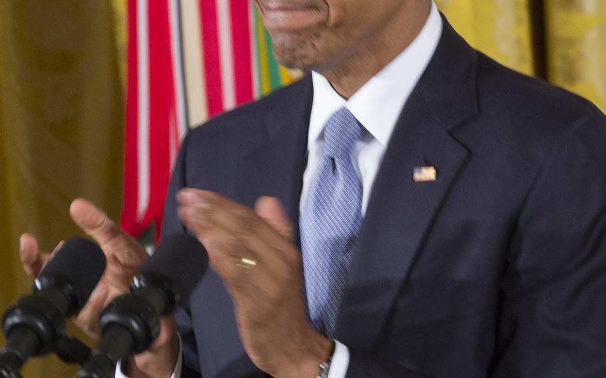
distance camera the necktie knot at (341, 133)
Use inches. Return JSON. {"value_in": 59.2}
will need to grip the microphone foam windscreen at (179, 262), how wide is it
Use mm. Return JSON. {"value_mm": 44}
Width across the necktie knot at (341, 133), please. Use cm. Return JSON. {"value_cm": 3.8}
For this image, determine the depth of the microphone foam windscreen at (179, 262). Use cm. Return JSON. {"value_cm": 116.2}
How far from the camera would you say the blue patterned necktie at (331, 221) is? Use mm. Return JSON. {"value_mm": 1483}
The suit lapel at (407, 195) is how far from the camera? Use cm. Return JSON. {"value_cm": 144.9}
